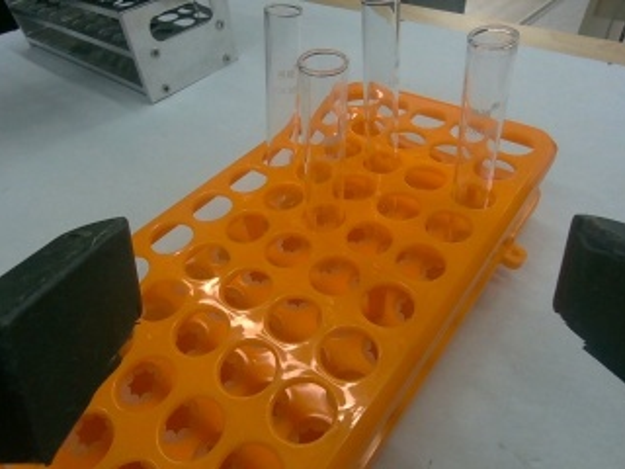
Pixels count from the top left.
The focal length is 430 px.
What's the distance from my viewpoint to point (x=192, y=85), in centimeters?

about 38.1cm

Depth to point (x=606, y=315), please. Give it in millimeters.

about 72mm

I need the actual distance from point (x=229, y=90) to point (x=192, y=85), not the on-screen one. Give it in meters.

about 0.040m

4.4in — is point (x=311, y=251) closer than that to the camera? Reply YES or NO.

NO

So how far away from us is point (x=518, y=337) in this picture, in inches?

about 7.3in

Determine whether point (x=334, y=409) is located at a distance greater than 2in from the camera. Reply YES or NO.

YES

